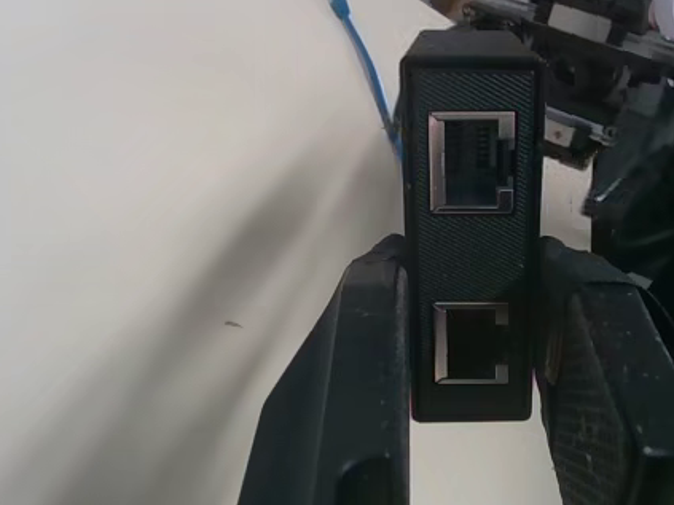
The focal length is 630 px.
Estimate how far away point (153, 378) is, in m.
0.21
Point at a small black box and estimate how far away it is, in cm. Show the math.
Position in the image: (470, 83)
Endpoints: (405, 225), (537, 225)
Span in pixels = 537 − 405 = 132 px
Actual span ≈ 1.9 cm
Depth = focal length × actual span ÷ span in pixels = 630 × 1.9 ÷ 132 = 9.1 cm
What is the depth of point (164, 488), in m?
0.18
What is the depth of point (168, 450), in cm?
19.2
